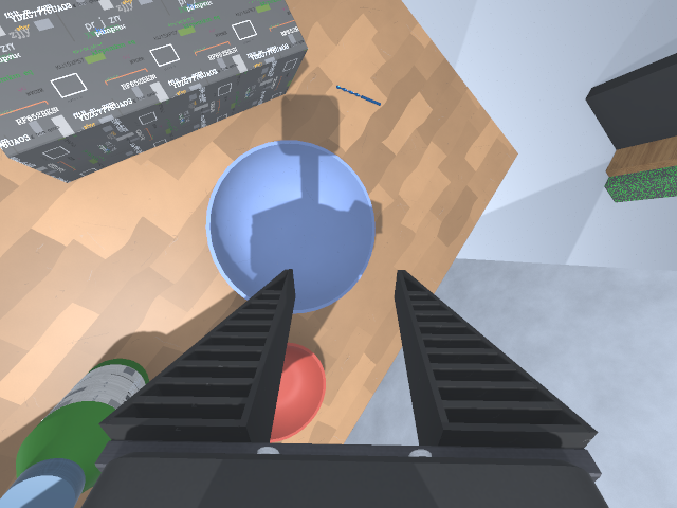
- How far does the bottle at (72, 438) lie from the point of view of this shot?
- Around 6.8 inches
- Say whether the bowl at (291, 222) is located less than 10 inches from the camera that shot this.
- No
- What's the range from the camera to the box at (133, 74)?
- Around 7.9 inches
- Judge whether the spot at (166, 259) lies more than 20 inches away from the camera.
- No
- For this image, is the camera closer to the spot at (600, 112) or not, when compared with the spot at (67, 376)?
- No
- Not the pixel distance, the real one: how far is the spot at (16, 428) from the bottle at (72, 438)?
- Around 5.4 inches
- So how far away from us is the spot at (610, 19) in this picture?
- Around 69.9 inches
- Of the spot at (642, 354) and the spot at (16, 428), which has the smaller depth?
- The spot at (16, 428)
